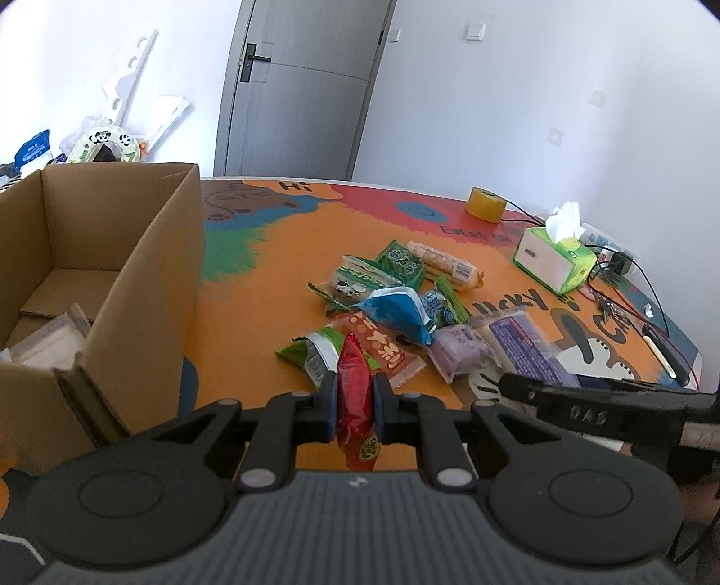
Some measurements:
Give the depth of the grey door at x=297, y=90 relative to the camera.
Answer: 159.6 cm
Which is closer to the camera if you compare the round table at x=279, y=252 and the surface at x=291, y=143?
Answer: the round table at x=279, y=252
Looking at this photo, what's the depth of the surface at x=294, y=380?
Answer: 20.6 cm
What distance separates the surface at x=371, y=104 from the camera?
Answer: 175.4 cm
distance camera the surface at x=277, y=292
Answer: 27.7 cm
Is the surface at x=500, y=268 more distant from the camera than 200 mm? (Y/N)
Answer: Y
